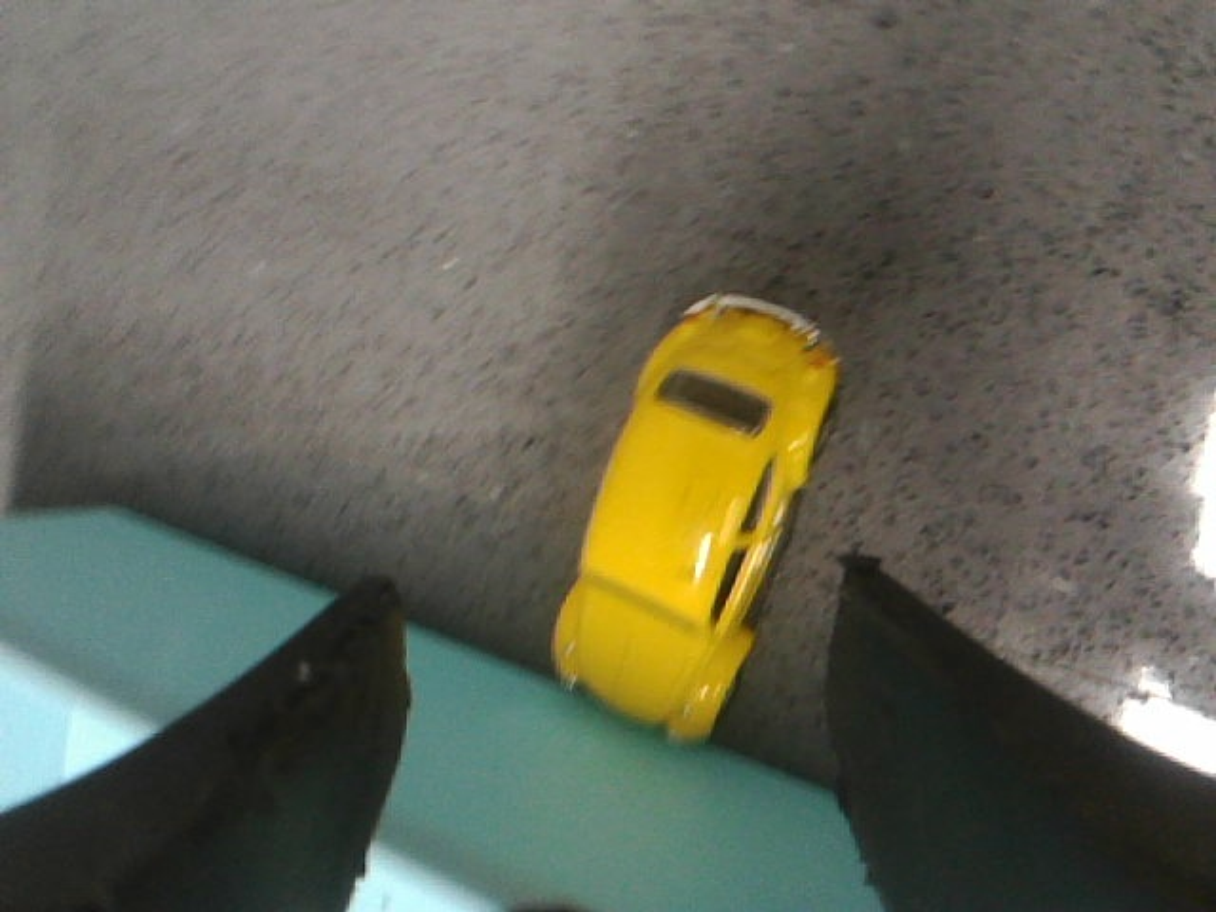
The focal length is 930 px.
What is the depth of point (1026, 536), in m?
0.210
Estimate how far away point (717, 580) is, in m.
0.203
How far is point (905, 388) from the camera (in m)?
0.219
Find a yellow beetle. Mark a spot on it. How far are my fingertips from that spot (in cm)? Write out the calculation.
Where the fingertips would meet: at (605, 684), depth: about 11.6 cm
Yellow beetle: at (715, 447), depth: about 20.3 cm
Forward = object depth - fingertip depth = 20.3 - 11.6 = 8.7 cm
Right of the fingertips: about 2.3 cm
Down from the fingertips: about -2.7 cm
Straight-line distance = sqrt(forward^2 + right^2 + down^2) = sqrt(8.7^2 + 2.3^2 + (-2.7)^2) = 9.4 cm
